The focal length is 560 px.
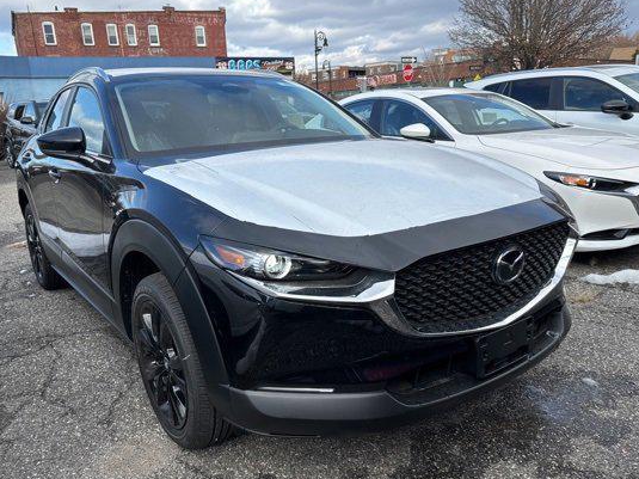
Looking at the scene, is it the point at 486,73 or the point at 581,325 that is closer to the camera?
the point at 581,325

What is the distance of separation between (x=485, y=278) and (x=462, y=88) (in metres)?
5.18

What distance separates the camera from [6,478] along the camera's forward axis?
7.94 feet

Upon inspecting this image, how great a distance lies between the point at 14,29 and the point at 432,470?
189 feet

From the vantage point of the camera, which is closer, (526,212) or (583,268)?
(526,212)

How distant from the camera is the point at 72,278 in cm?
369

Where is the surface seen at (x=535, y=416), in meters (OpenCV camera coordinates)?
(1.06, 0.86, 2.69)

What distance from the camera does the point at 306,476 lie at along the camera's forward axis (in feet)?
7.69

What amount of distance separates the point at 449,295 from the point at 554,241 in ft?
2.34

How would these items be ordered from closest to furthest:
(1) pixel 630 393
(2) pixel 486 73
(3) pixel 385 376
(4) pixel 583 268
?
(3) pixel 385 376 → (1) pixel 630 393 → (4) pixel 583 268 → (2) pixel 486 73

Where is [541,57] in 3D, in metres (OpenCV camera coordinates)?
(7.49, -6.11, 18.93)

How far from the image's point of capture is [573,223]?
2.59 metres

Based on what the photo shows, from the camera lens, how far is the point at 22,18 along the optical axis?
46.6 m

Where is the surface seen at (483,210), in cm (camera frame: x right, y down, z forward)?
(65, -11, 220)

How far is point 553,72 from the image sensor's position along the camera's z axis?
727 cm

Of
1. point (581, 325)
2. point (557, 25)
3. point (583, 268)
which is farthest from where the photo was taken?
point (557, 25)

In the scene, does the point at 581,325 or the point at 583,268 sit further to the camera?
the point at 583,268

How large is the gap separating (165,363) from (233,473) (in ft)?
1.85

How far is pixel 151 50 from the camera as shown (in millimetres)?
50156

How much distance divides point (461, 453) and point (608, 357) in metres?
1.39

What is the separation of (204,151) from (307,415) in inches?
59.2

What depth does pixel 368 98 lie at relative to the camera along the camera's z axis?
21.6 feet

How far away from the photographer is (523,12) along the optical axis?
18503mm
